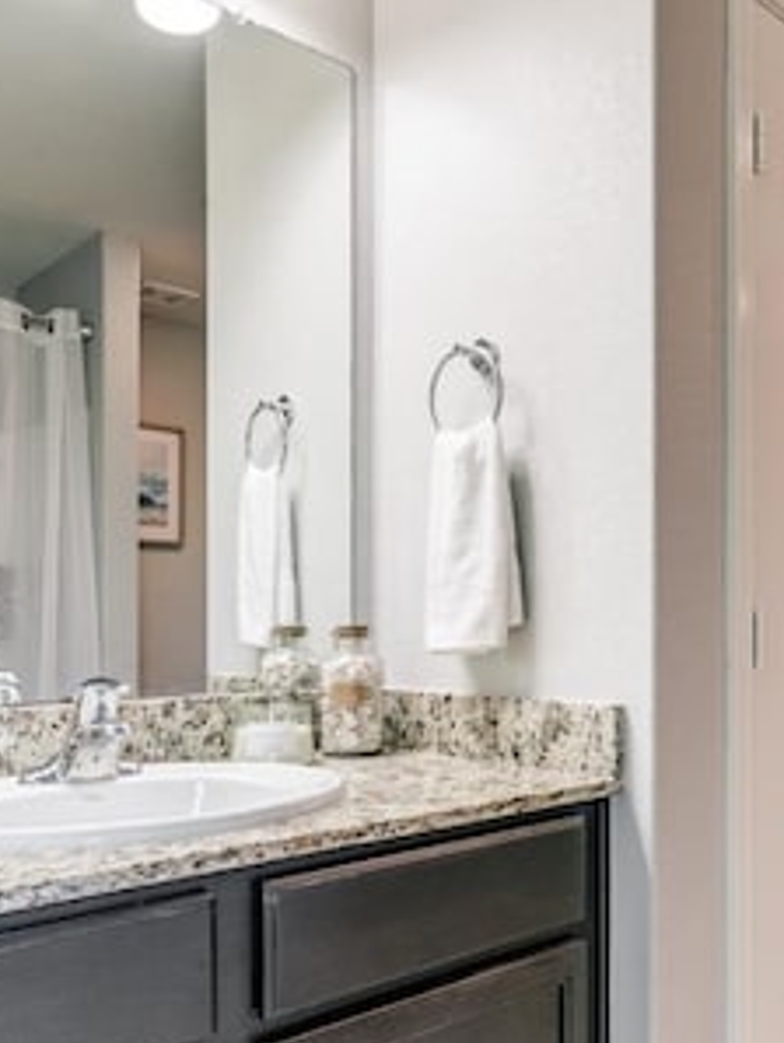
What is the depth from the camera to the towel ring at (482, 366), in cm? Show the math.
Edges: (487, 339), (434, 431)
Actual size across the view ≈ 16.8 cm
Size in the image = √((487 - 434)² + (431 - 339)²) = 106 px
Focal length ≈ 1070 px
Depth = focal length × actual size / size in the image = 1070 × 16.8 / 106 = 169.6 cm
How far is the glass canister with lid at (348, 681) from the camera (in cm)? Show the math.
Edges: (352, 623), (352, 756)
Actual size across the view ≈ 21.0 cm
Size in the image = 756 - 623 = 133 px
Depth = focal length × actual size / size in the image = 1070 × 21.0 / 133 = 168.9 cm
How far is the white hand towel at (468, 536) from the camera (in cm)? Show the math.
Edges: (472, 422), (472, 655)
Actual size across the view ≈ 34.6 cm
Size in the image = 655 - 422 = 233 px
Depth = focal length × actual size / size in the image = 1070 × 34.6 / 233 = 158.9 cm
